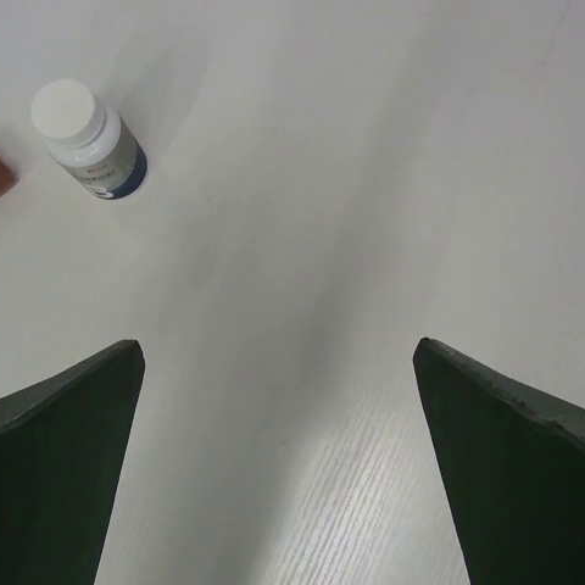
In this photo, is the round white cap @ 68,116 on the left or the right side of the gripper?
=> left
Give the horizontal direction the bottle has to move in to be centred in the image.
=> right
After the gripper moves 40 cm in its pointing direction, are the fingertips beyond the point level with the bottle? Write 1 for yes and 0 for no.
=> 1
